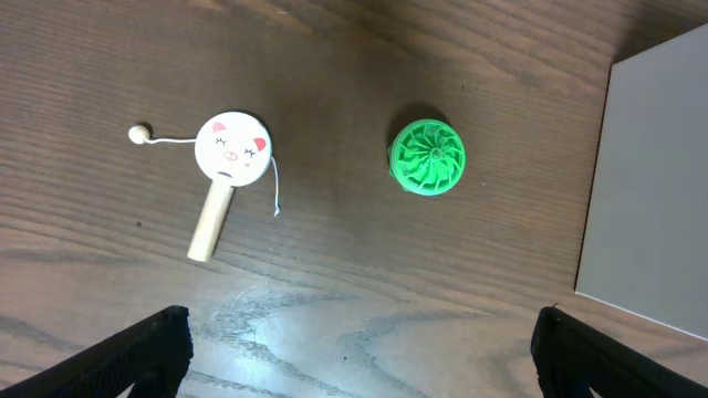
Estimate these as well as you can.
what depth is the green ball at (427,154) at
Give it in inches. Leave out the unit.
9.4

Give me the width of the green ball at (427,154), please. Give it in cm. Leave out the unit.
5.2

